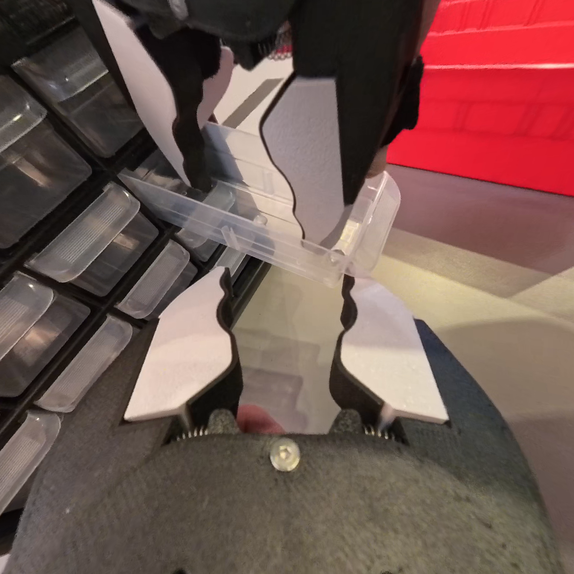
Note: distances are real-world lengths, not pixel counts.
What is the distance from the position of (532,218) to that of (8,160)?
35.4 cm

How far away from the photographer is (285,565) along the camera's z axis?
0.120ft

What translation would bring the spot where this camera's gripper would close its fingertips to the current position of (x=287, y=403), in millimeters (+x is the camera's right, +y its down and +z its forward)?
(0, 105, 54)

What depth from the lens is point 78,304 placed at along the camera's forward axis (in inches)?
5.21

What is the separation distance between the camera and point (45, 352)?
4.98 inches

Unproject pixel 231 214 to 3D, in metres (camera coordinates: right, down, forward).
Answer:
(-0.026, -0.035, 0.115)

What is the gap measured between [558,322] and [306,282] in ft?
0.636

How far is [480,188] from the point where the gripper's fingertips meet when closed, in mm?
242

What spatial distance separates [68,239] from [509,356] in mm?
280

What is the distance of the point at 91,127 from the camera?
0.113m

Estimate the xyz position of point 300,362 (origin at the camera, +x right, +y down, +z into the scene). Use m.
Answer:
(0.012, 0.066, 0.210)

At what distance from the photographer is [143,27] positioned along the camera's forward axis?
7.6 cm

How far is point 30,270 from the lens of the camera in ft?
0.363

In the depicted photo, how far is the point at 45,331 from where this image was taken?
12.4 centimetres

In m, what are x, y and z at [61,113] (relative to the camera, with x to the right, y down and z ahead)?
(-0.096, -0.074, 0.102)

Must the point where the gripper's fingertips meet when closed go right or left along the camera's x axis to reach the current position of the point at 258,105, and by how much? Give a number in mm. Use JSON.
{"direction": "left", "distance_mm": 55}

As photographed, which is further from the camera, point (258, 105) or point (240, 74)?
point (240, 74)

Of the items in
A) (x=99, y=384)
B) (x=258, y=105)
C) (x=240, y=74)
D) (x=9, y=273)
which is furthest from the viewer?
(x=240, y=74)

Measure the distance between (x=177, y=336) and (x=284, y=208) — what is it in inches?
4.53

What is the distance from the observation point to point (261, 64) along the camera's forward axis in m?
0.570

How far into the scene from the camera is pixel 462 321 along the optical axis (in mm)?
192

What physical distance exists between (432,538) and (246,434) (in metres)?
0.036

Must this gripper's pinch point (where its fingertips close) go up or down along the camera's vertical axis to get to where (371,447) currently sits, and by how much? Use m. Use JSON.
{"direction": "down", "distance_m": 0.044}

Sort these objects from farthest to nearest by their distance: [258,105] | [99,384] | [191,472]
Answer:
[258,105] → [99,384] → [191,472]

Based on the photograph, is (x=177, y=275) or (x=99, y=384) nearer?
(x=99, y=384)

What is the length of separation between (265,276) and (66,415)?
18.4cm

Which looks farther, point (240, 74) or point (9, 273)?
point (240, 74)
